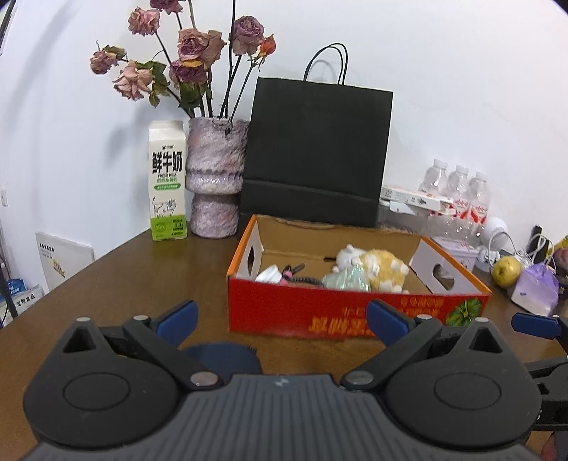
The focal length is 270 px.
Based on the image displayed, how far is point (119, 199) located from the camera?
2.146 ft

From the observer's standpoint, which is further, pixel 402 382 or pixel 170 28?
pixel 170 28

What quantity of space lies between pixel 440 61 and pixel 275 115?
0.426m

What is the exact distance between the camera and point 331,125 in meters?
0.429

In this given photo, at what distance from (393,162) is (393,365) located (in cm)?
55.4

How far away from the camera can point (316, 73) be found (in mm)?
496

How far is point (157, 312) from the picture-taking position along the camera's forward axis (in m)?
0.285

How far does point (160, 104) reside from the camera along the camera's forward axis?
556mm

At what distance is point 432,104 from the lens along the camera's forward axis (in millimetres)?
475

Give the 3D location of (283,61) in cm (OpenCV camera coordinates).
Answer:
(0.2, -38.4, 49.4)

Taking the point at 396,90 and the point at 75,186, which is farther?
the point at 75,186

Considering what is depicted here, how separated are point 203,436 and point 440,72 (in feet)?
2.274

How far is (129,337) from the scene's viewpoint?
78 mm

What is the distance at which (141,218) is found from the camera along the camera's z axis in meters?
0.662

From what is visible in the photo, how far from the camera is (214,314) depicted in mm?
299

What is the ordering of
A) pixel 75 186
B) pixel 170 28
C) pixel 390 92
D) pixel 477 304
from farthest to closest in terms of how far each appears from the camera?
pixel 75 186 → pixel 170 28 → pixel 390 92 → pixel 477 304

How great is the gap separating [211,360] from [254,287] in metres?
0.083

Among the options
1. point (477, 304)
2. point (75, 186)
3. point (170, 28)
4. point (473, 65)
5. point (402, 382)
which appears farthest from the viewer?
point (75, 186)

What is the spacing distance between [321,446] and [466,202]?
0.615 m

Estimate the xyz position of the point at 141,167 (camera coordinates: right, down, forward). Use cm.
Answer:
(-37.4, -18.0, 61.6)

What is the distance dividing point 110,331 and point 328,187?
0.426 m

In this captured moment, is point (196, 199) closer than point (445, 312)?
No

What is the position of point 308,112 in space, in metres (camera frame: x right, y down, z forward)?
(0.045, -0.218, 0.430)
